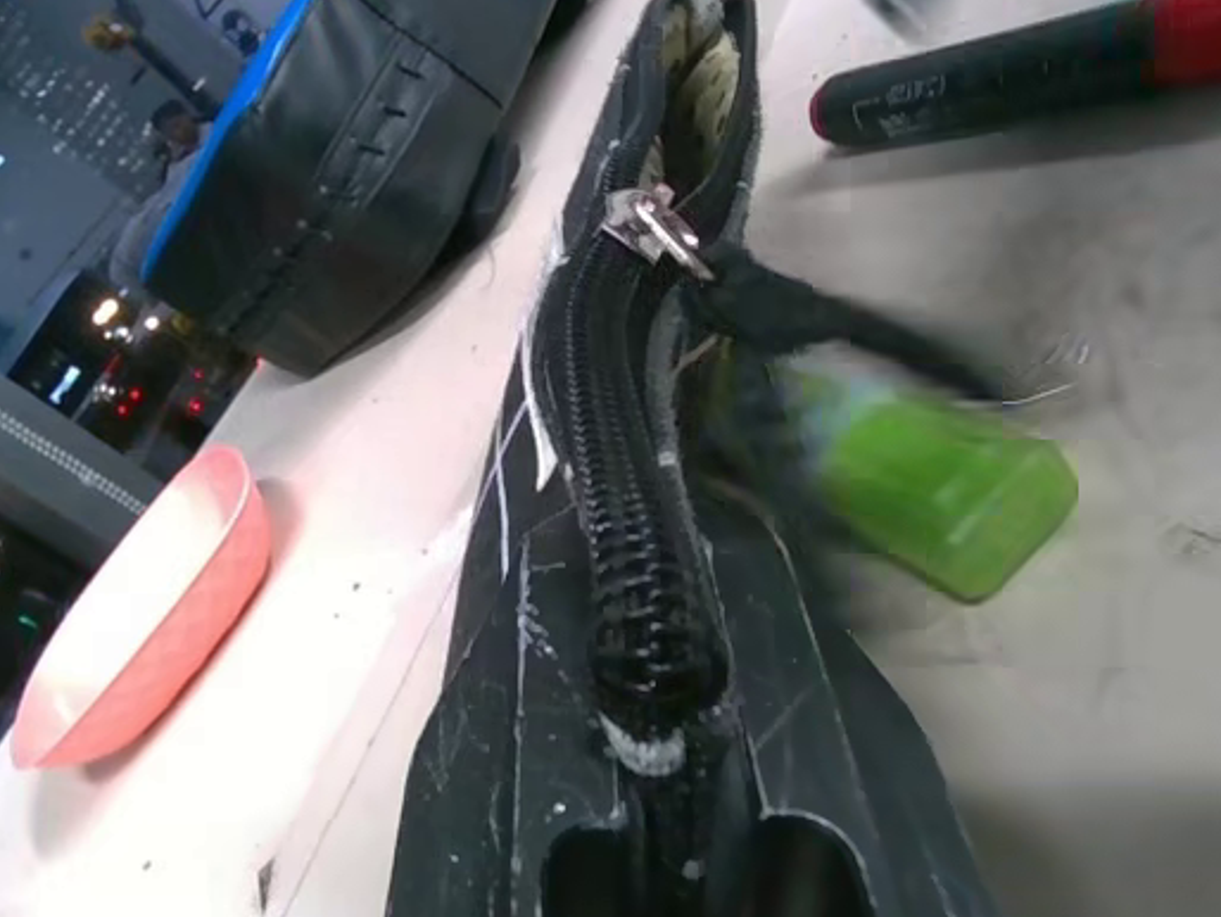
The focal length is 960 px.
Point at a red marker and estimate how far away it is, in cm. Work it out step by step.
Pixel: (1020, 67)
Endpoints: (1054, 20), (1072, 111)
Apparent size = √((1072 − 1054)² + (111 − 20)²) = 93 px
True size ≈ 1.8 cm
Depth = focal length × true size ÷ apparent size = 960 × 1.8 ÷ 93 = 18.6 cm
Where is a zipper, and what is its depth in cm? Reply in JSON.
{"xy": [625, 419], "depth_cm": 7.8}
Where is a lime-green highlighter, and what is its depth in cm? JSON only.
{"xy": [939, 471], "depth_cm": 13.9}
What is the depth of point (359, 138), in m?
0.40
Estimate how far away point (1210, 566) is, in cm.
11.5
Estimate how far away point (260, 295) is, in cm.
46.0
